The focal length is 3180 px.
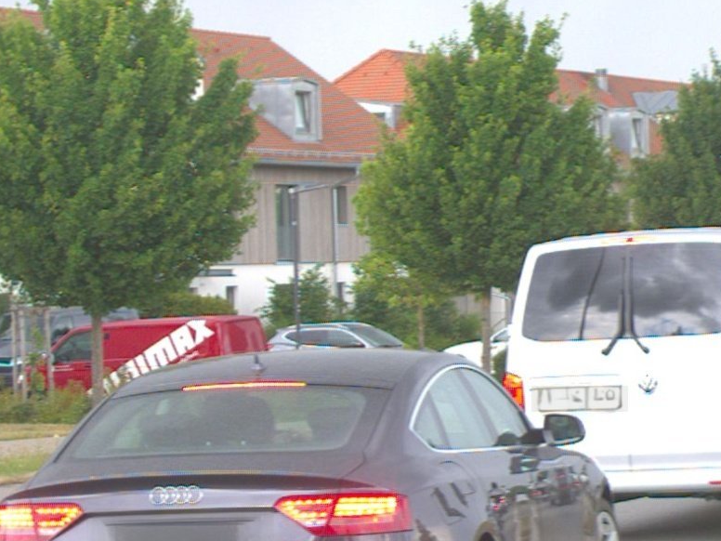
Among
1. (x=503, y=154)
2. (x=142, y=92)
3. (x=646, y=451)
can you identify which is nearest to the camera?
(x=646, y=451)

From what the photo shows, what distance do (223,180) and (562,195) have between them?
11.7 m

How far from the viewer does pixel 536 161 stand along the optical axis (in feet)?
169

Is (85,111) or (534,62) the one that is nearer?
(85,111)

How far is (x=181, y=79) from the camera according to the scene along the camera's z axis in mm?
41302

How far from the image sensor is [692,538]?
20255 mm

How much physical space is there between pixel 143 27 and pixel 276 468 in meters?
30.2

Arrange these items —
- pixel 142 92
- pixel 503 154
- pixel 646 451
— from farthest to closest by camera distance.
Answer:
pixel 503 154, pixel 142 92, pixel 646 451

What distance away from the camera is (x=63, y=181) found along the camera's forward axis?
4089 cm

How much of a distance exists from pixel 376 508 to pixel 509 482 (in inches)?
53.1

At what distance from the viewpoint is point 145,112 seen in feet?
133

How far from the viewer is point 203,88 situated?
4099 cm

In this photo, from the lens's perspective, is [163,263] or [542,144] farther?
[542,144]

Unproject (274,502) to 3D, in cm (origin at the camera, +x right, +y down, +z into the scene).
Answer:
(-30, 80, 1102)

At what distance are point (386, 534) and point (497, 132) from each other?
4135cm

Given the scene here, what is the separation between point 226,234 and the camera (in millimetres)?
41463

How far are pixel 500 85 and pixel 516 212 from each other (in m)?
2.27

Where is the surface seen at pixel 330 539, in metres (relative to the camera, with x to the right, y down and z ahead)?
(-0.10, 0.92, 10.94)

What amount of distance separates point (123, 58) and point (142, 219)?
88.1 inches

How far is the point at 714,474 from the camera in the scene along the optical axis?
19187mm

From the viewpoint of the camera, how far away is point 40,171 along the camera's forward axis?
134 ft

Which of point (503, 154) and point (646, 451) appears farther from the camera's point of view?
point (503, 154)

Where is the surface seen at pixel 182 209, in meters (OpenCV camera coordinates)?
(-2.26, -0.77, 40.65)
